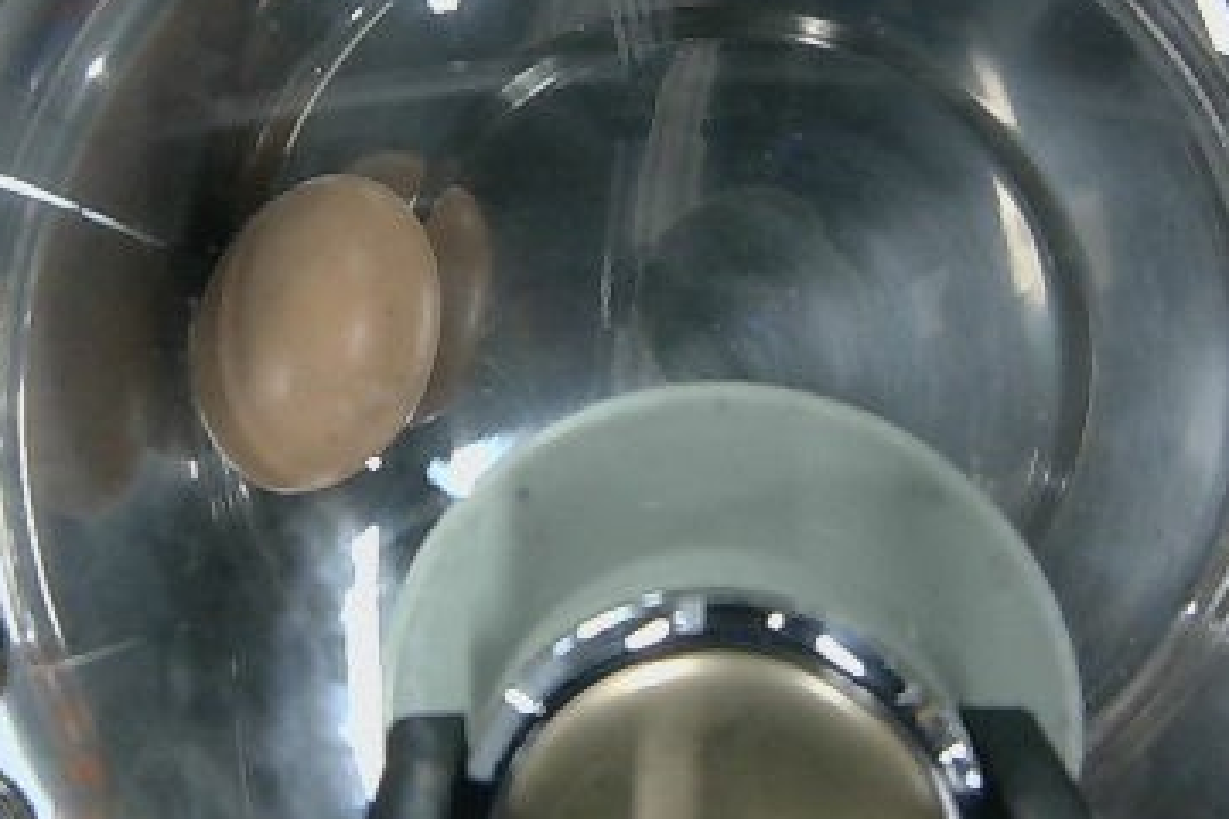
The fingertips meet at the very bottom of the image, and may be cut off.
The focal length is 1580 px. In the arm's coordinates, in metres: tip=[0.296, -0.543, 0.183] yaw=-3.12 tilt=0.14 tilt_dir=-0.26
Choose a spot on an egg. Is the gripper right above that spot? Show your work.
Egg: at (315, 339)
Going straight down, the gripper lands at: (711, 811)
Error right in the image ≈ -0.073 m
Error up in the image ≈ 0.035 m
Image right, in the arm's axes = (cos(yaw), sin(yaw)) = (cos(-3.12), sin(-3.12)) = (-1.000, -0.022)
Image up, in the arm's axes = (-sin(yaw), cos(yaw)) = (0.022, -1.000)
Move = error right * image right + error up * image up = -0.073 * (-1.000, -0.022) + 0.035 * (0.022, -1.000) = (0.074, -0.033) m
New position = tip + move = (0.296, -0.543) + (0.074, -0.033) = (0.370, -0.576) m
Length of the move = sqrt(0.074^2 + (-0.033)^2) = 0.081 m
Lined up (within 0.02 m)? 0.081 >= 0.02, so no
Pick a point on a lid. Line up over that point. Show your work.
Lid: at (913, 8)
Going straight down, the gripper lands at: (711, 811)
Error right in the image ≈ 0.029 m
Error up in the image ≈ 0.089 m
Image right, in the arm's axes = (cos(yaw), sin(yaw)) = (cos(-3.12), sin(-3.12)) = (-1.000, -0.022)
Image up, in the arm's axes = (-sin(yaw), cos(yaw)) = (0.022, -1.000)
Move = error right * image right + error up * image up = 0.029 * (-1.000, -0.022) + 0.089 * (0.022, -1.000) = (-0.027, -0.090) m
New position = tip + move = (0.296, -0.543) + (-0.027, -0.090) = (0.269, -0.633) m
Length of the move = sqrt((-0.027)^2 + (-0.090)^2) = 0.094 m
Lined up to begin with (within 0.02 m)? 0.094 >= 0.02, so no
